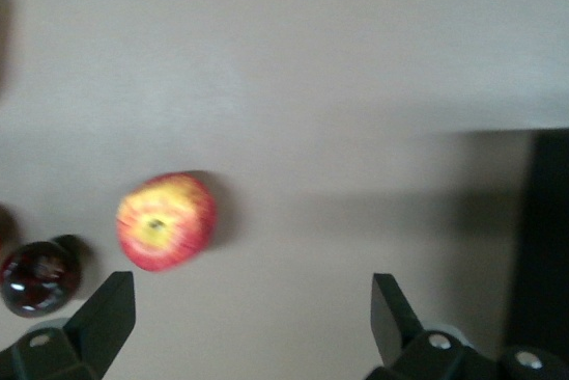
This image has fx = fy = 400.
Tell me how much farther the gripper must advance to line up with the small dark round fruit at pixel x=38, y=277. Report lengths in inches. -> The small dark round fruit at pixel x=38, y=277 is 5.6 inches ahead.
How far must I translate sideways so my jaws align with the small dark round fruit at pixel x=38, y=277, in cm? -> 17.7 centimetres to the left, more or less.
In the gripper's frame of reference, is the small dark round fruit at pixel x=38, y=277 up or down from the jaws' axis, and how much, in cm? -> The TCP, moving up or down in the gripper's own frame to center on the small dark round fruit at pixel x=38, y=277, needs to go 5.6 centimetres down.
